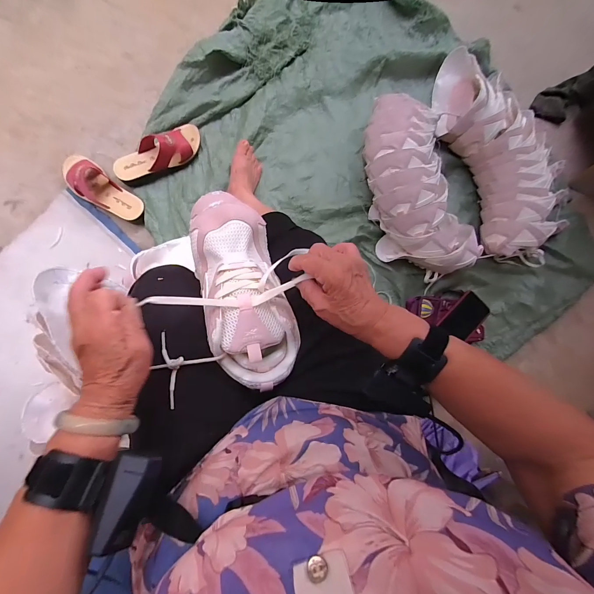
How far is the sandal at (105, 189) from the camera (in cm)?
73.3
